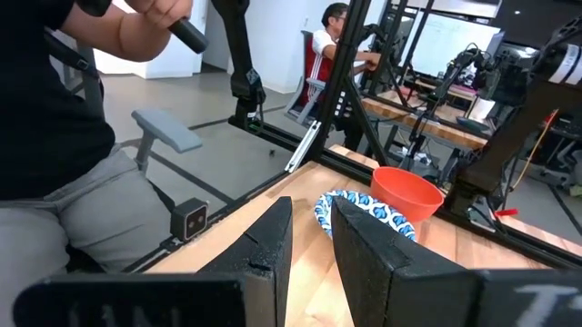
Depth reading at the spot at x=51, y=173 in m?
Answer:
I'd say 0.54m.
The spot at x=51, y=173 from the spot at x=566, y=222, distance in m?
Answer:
Estimated: 4.04m.
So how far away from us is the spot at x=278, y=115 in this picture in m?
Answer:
3.69m from the camera.
